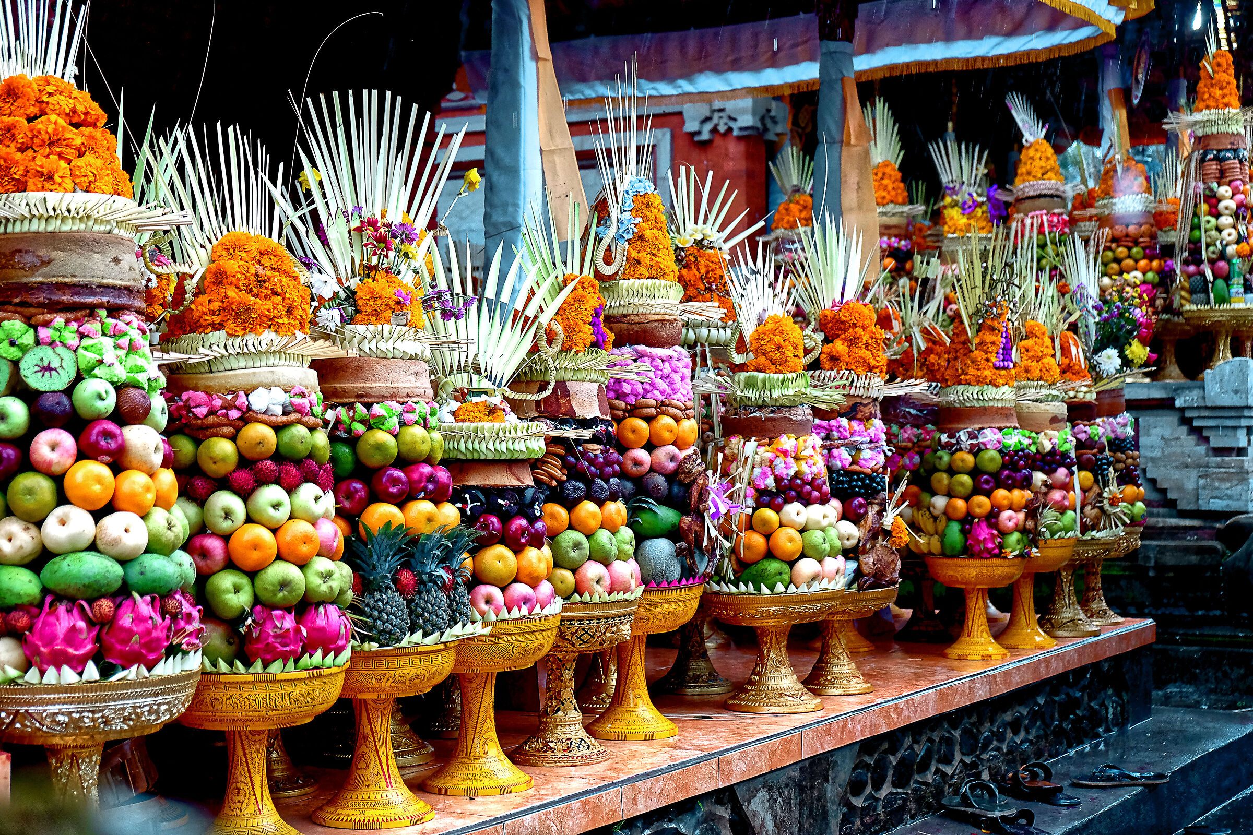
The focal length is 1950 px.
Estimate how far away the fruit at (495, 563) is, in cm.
361.7
